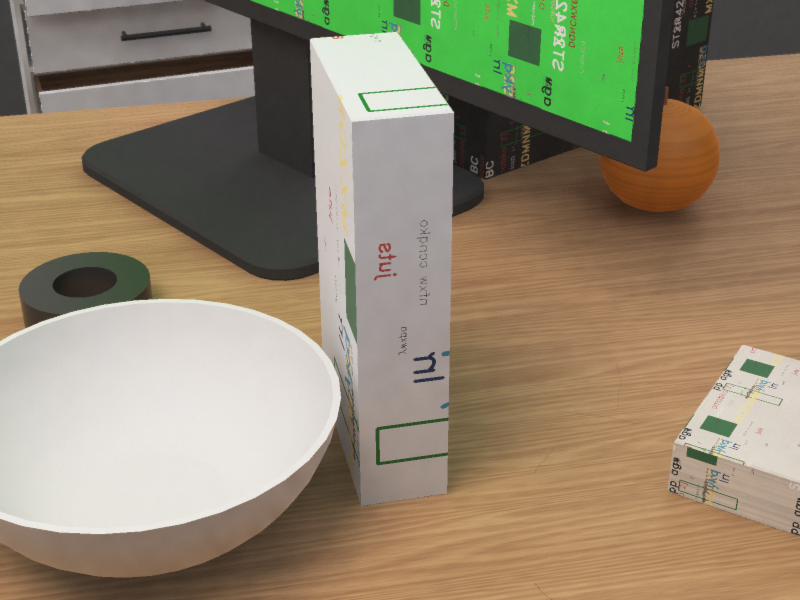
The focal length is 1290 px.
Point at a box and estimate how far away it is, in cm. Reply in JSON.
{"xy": [385, 259], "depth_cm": 47.0}
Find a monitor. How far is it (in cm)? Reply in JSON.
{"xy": [468, 55], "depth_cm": 62.4}
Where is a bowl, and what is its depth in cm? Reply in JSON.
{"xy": [156, 433], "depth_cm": 55.9}
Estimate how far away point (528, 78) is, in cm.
59.8
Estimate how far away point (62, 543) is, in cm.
43.6
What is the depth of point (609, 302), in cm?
66.8
